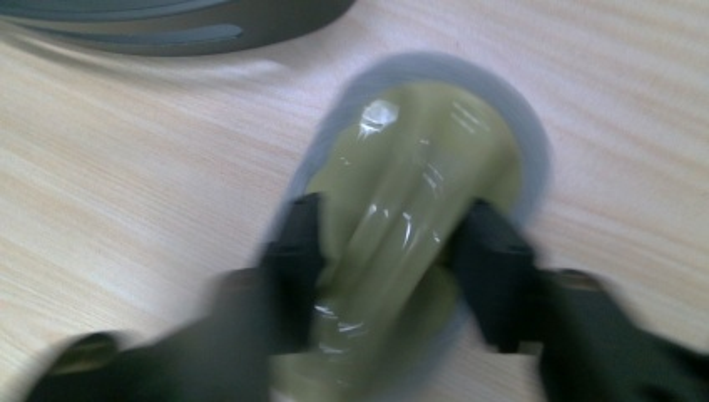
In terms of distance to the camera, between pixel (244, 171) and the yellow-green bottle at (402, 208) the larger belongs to pixel (244, 171).
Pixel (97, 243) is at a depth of 7 inches.
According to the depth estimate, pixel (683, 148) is 5 inches from the camera.
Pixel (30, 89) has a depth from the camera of 7 inches.
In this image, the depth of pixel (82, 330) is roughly 7 inches.
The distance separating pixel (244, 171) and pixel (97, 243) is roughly 3 inches.
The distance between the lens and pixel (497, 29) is 5 inches.
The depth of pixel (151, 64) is 6 inches.
